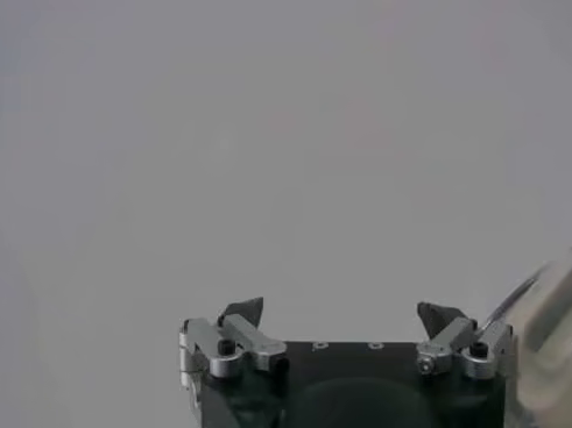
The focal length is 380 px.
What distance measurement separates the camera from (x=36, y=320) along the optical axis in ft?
1.80

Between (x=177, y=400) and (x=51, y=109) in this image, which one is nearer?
(x=177, y=400)

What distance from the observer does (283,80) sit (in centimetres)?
59.9

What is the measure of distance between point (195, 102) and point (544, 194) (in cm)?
56.9

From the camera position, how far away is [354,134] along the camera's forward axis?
595mm

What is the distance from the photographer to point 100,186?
0.57 meters

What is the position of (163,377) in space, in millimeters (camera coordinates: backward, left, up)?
(-543, 168, -226)

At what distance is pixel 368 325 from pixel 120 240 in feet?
1.24

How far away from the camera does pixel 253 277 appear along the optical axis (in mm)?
563

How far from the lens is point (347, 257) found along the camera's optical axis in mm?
571

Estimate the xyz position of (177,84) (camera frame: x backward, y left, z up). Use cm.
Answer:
(-59.3, 16.1, 19.5)

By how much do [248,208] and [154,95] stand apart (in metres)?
0.22

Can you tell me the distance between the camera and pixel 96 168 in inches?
22.71

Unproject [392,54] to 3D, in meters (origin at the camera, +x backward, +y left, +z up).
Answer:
(-0.611, -0.173, 0.261)

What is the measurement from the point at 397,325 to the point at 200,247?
31.3cm

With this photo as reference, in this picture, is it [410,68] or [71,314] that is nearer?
[71,314]

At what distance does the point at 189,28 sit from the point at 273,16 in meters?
0.13

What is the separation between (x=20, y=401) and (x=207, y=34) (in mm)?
578

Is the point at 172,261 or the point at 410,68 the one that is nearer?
the point at 172,261

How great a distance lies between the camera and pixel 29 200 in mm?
571

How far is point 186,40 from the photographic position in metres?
0.60
